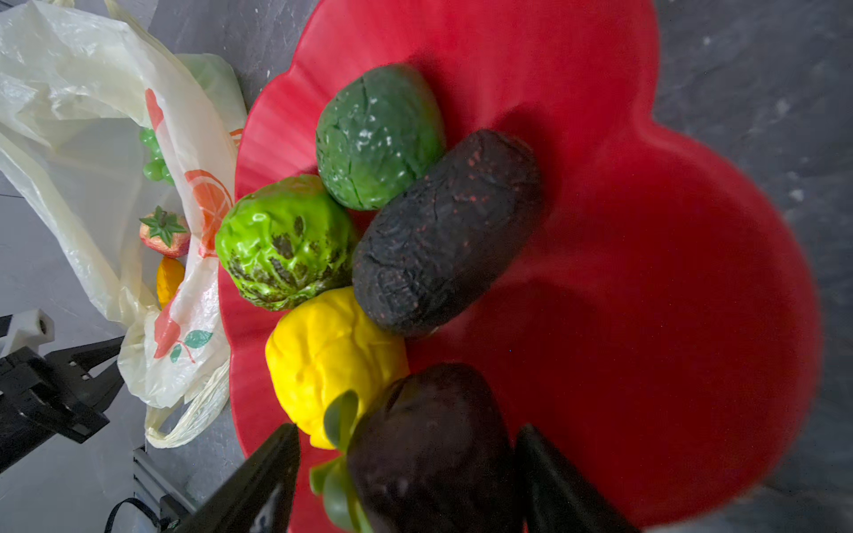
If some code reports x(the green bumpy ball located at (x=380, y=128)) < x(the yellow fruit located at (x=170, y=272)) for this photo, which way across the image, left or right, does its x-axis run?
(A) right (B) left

(B) left

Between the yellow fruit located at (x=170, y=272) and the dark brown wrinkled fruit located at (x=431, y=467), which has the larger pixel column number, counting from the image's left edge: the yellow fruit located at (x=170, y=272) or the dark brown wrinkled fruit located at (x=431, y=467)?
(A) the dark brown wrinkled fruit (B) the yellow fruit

(A) the dark brown wrinkled fruit

